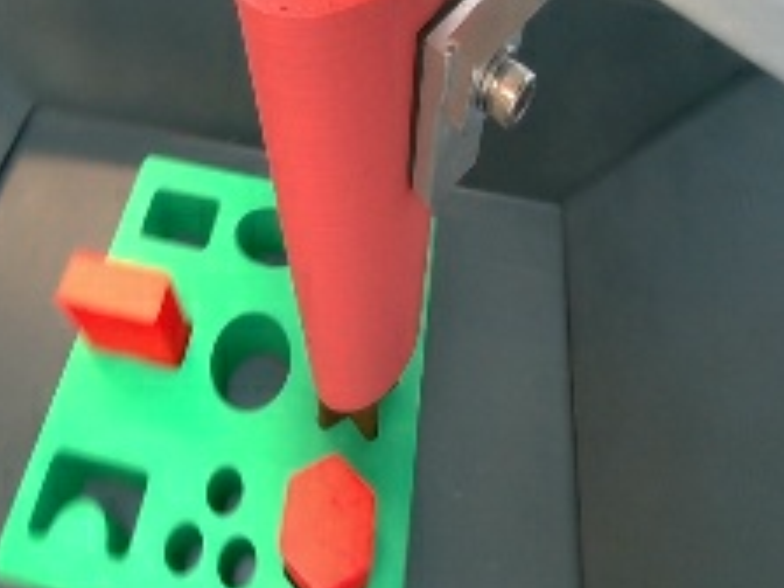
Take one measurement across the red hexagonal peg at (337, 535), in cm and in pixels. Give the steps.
True span ≈ 4.5 cm
Endpoints: (281, 535), (372, 535)
Span in pixels = 372 - 281 = 91 px
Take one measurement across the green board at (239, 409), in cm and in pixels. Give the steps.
True span ≈ 22.7 cm
Endpoints: (66, 364), (412, 455)
Span in pixels = √((412 - 66)² + (455 - 364)²) = 358 px
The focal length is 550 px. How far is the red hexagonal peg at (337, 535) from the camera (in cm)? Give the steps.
Distance from the camera = focal length × true span / span in pixels = 550 × 4.5 / 91 = 27.2 cm
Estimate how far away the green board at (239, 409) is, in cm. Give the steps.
Distance from the camera = focal length × true span / span in pixels = 550 × 22.7 / 358 = 34.9 cm
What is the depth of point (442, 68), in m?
0.115
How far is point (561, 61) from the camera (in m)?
0.405
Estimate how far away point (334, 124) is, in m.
0.122
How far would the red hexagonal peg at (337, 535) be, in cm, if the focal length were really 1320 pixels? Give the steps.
Distance from the camera = focal length × true span / span in pixels = 1320 × 4.5 / 91 = 65.3 cm
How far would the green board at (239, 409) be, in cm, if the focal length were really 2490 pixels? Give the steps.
Distance from the camera = focal length × true span / span in pixels = 2490 × 22.7 / 358 = 157.9 cm
